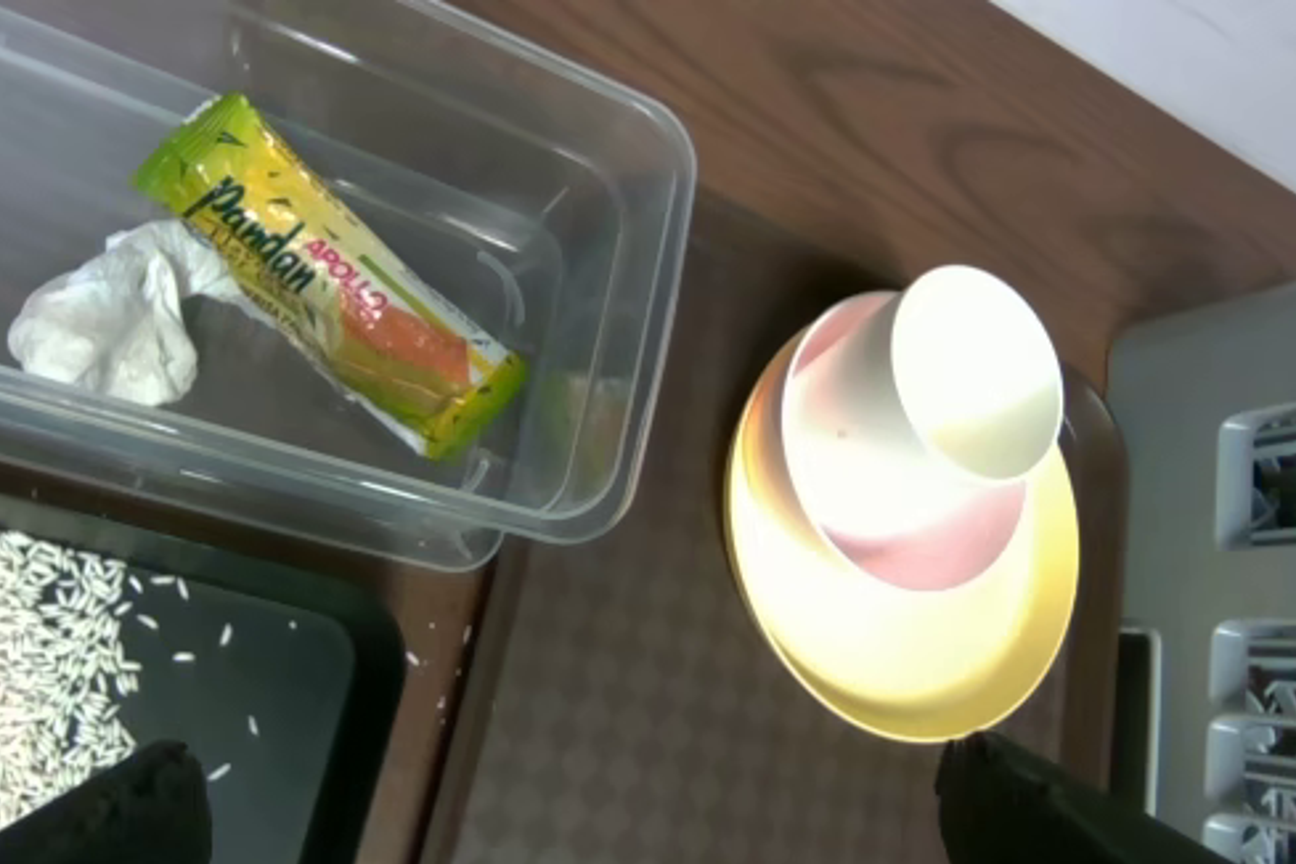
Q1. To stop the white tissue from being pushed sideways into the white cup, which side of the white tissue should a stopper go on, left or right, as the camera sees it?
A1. Right.

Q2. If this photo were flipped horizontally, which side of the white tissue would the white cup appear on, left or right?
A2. Left.

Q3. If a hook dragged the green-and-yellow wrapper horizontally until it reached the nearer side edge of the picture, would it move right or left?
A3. Left.

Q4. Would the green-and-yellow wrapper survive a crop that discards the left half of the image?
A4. No.

